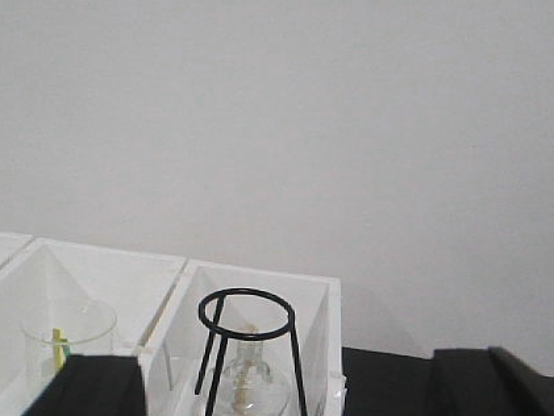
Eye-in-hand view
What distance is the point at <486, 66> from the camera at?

631 millimeters

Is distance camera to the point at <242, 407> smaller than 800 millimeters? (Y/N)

Y

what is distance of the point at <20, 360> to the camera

618 millimeters

